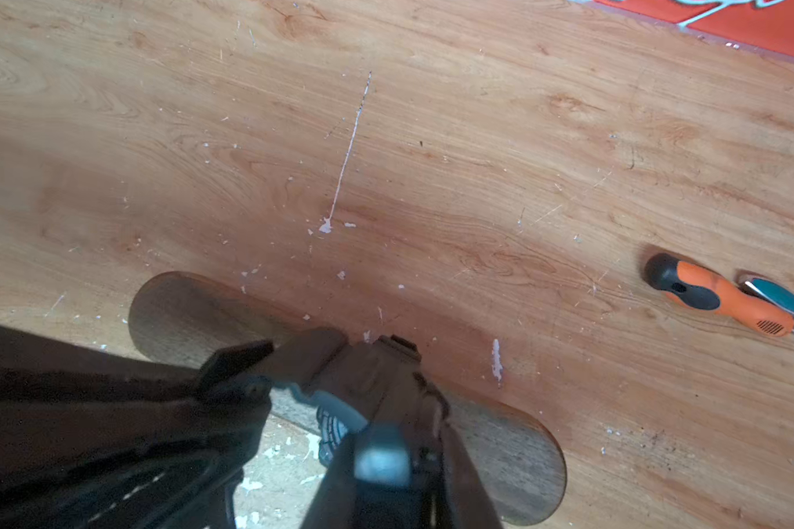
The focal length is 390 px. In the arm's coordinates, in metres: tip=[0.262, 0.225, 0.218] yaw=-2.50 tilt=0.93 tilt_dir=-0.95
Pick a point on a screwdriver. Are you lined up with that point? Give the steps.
Screwdriver: pixel (689, 282)
Going straight down, the gripper lands at: (403, 451)
Gap right in the picture ~ 0.228 m
Gap up in the picture ~ 0.107 m
Picture right, in the arm's axes = (cos(yaw), sin(yaw)) = (cos(-2.50), sin(-2.50)) = (-0.801, -0.598)
Picture up, in the arm's axes = (-sin(yaw), cos(yaw)) = (0.598, -0.801)
Move = gap right * picture right + gap up * picture up = 0.228 * (-0.801, -0.598) + 0.107 * (0.598, -0.801) = (-0.119, -0.222) m
New position = tip + move = (0.262, 0.225) + (-0.119, -0.222) = (0.143, 0.003) m
Distance to move = sqrt((-0.119)**2 + (-0.222)**2) = 0.252 m
Lined up (within 0.02 m)? 0.252 >= 0.02, so no
